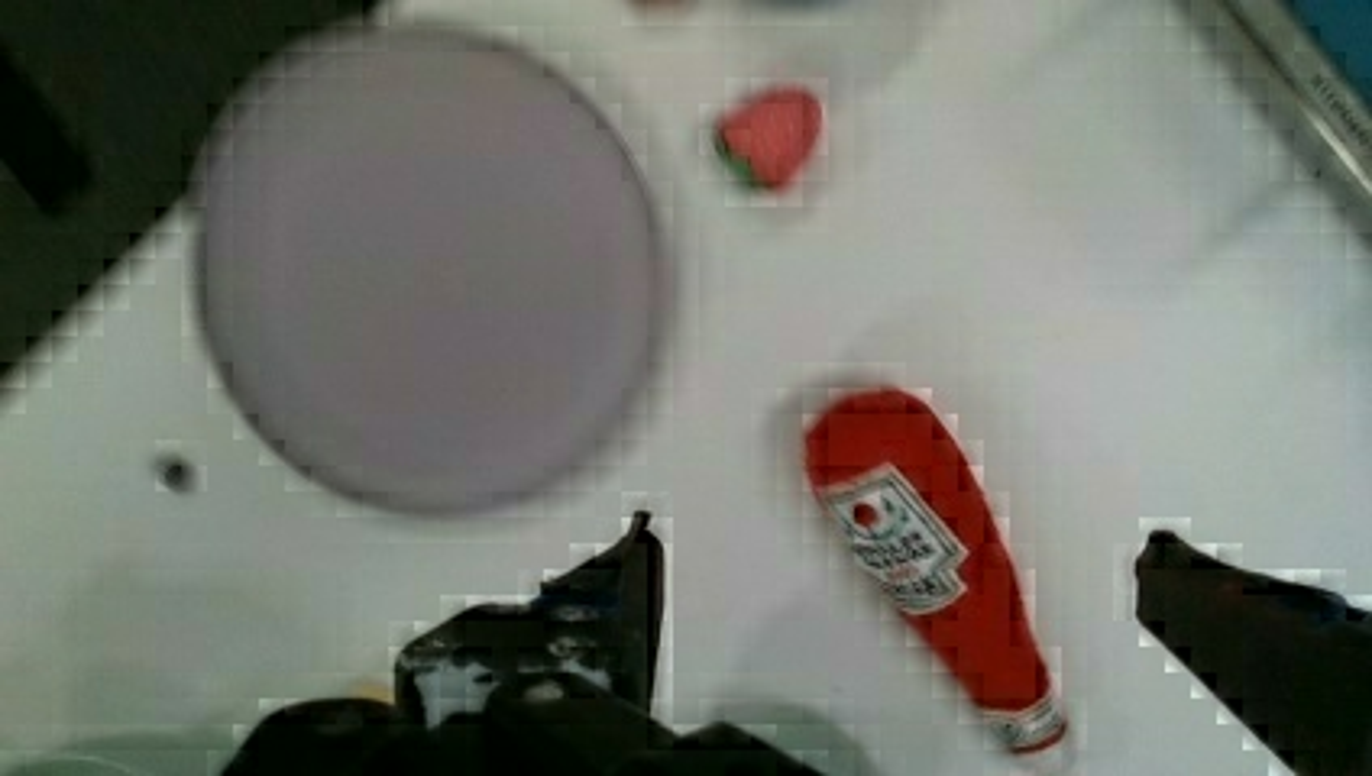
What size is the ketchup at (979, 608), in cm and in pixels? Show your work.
True size ≈ 19.9 cm
Endpoints: (837, 401), (1063, 729)
Apparent size = √((1063 − 837)² + (729 − 401)²) = 398 px
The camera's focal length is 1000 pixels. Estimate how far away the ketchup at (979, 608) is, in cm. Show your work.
Depth = focal length × true size / apparent size = 1000 × 19.9 / 398 = 50.0 cm
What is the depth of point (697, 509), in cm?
50.1
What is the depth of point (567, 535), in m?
0.50
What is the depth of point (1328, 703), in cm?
12.0
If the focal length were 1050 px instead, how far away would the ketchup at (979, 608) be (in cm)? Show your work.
Depth = focal length × true size / apparent size = 1050 × 19.9 / 398 = 52.5 cm
